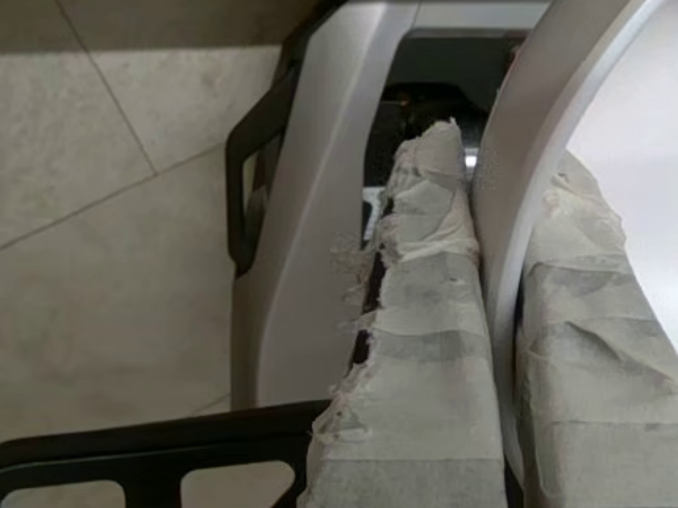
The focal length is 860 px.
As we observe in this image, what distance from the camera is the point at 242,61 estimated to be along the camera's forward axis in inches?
41.59

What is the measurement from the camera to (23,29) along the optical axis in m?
1.008

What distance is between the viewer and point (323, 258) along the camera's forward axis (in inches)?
35.10

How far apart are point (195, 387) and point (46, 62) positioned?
478 millimetres

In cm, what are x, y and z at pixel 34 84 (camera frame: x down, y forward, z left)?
(-20.1, 103.6, 35.7)

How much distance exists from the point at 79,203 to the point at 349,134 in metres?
0.416

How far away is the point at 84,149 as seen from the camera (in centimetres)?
107.4

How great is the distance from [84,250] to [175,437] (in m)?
0.856

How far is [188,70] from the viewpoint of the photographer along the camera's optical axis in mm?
1052

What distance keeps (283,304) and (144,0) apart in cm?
41.0

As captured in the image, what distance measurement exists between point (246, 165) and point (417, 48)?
0.737ft

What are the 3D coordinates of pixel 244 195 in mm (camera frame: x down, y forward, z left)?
(-63, 914, 98)

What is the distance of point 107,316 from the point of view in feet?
3.825

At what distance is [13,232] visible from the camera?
1.104 m

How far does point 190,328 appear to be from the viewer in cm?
118.9

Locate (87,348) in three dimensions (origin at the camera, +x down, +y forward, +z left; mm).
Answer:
(124, 1179, 331)

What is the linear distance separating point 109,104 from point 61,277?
23.8cm

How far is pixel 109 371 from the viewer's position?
1198 mm
